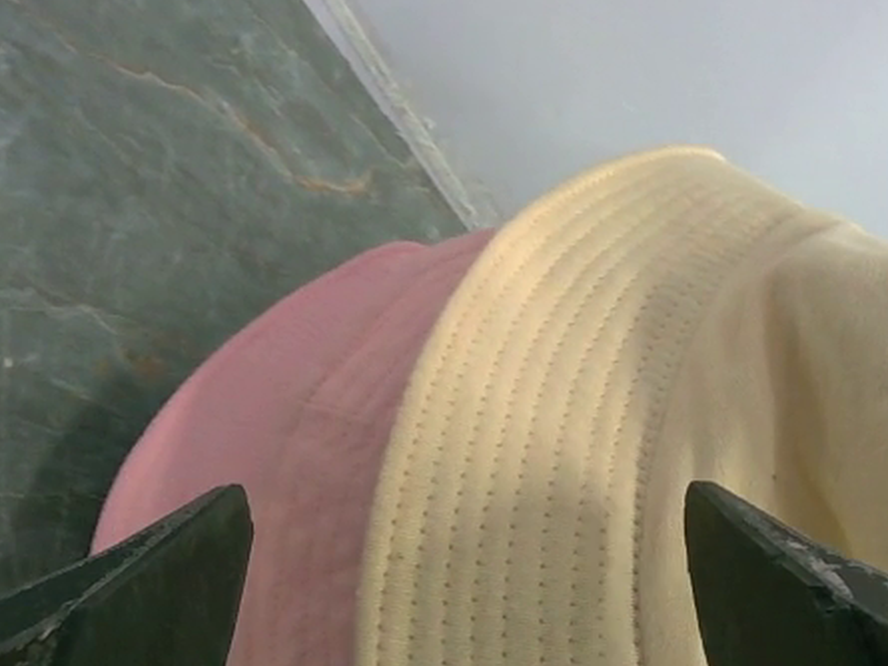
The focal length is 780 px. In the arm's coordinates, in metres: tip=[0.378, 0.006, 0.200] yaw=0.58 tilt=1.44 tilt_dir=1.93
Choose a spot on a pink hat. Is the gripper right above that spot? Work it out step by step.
Pink hat: at (288, 413)
Where the gripper would land: (369, 515)
Offset right in the image ≈ 0.017 m (as if seen from straight overhead; perspective puts the point's pixel left of the landing spot)
Offset up in the image ≈ 0.039 m
Image right, in the arm's axes = (cos(yaw), sin(yaw)) = (cos(0.58), sin(0.58)) = (0.836, 0.548)
Image up, in the arm's axes = (-sin(yaw), cos(yaw)) = (-0.548, 0.836)
Move = offset right × image right + offset up × image up = 0.017 × (0.836, 0.548) + 0.039 × (-0.548, 0.836) = (-0.007, 0.042) m
New position = tip + move = (0.378, 0.006) + (-0.007, 0.042) = (0.371, 0.048) m
Distance to move = √((-0.007)² + 0.042²) = 0.043 m
Lined up (within 0.02 m)? 0.043 ≥ 0.02, so no
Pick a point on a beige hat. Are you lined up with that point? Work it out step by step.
Beige hat: at (669, 328)
Where the gripper would land: (369, 515)
Offset right in the image ≈ 0.044 m
Offset up in the image ≈ 0.049 m
Image right, in the arm's axes = (cos(yaw), sin(yaw)) = (cos(0.58), sin(0.58)) = (0.836, 0.548)
Image up, in the arm's axes = (-sin(yaw), cos(yaw)) = (-0.548, 0.836)
Move = offset right × image right + offset up × image up = 0.044 × (0.836, 0.548) + 0.049 × (-0.548, 0.836) = (0.010, 0.065) m
New position = tip + move = (0.378, 0.006) + (0.010, 0.065) = (0.388, 0.071) m
Distance to move = √(0.010² + 0.065²) = 0.066 m
Lined up (within 0.02 m)? 0.066 ≥ 0.02, so no
